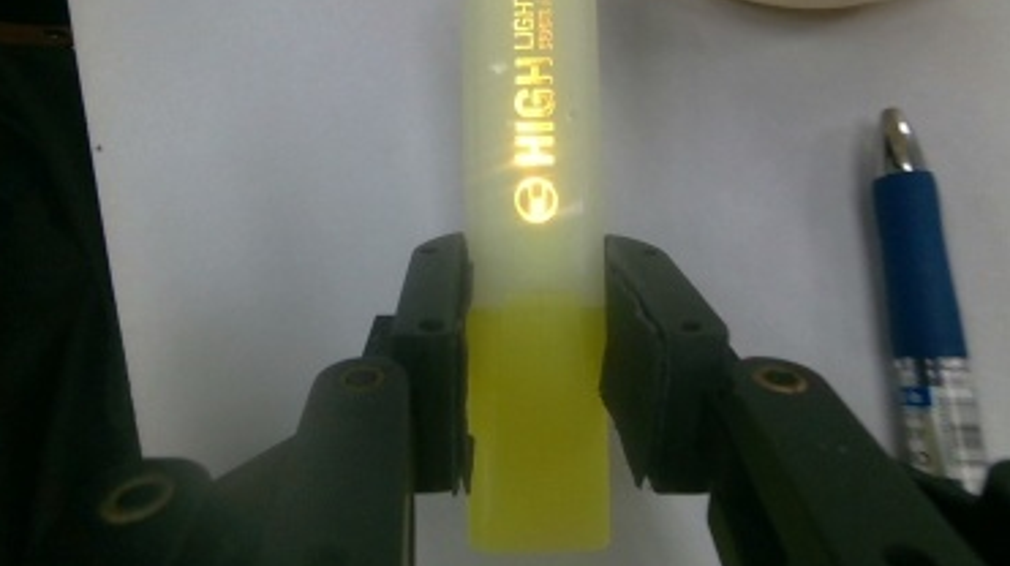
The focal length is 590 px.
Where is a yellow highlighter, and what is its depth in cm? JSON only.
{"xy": [540, 485], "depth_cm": 8.3}
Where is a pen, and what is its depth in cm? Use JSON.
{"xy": [929, 344], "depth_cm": 11.4}
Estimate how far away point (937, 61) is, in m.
0.137
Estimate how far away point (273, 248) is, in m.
0.143
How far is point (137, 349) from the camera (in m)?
0.140
